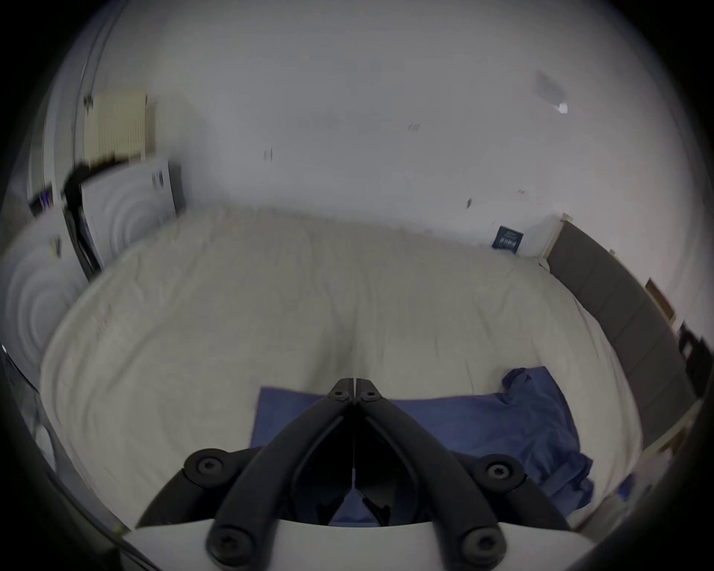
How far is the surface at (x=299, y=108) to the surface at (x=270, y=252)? about 67.5cm
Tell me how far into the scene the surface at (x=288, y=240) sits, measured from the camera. about 66.9cm
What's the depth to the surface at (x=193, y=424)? about 21.1cm
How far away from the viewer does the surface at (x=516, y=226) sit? about 90.0cm
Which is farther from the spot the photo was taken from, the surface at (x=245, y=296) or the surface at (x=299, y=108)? the surface at (x=299, y=108)
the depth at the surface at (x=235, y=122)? about 70.6cm
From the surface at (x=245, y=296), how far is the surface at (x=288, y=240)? about 29.5cm
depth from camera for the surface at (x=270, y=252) about 59.3cm
